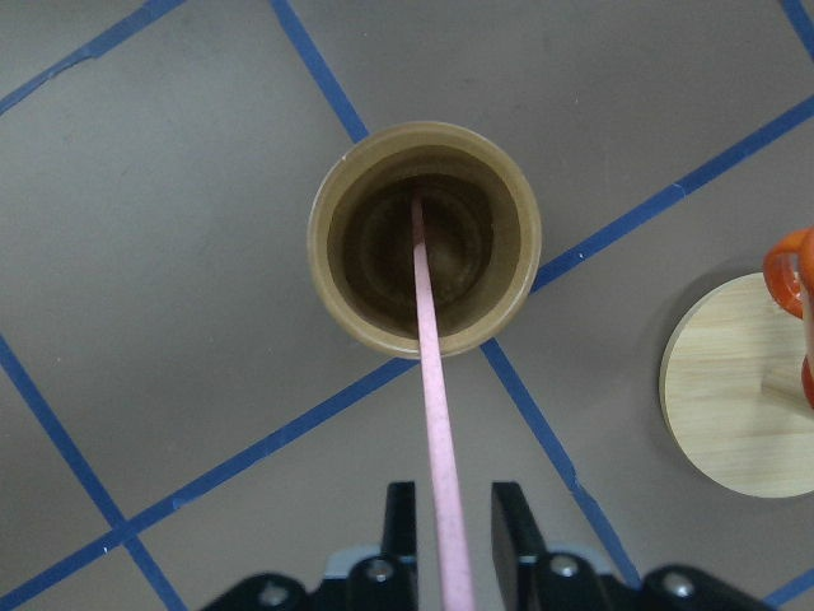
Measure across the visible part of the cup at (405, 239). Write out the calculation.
Actual size ≈ 8.3 cm
Opposite edges: (307, 239), (541, 239)
Apparent size = 541 − 307 = 234 px
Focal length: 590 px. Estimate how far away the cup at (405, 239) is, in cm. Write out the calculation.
Depth = focal length × actual size / apparent size = 590 × 8.3 / 234 = 20.9 cm
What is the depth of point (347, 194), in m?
0.216
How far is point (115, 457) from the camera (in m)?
0.340
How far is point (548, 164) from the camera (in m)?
0.326
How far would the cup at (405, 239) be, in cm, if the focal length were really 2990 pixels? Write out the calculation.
Depth = focal length × actual size / apparent size = 2990 × 8.3 / 234 = 106.1 cm
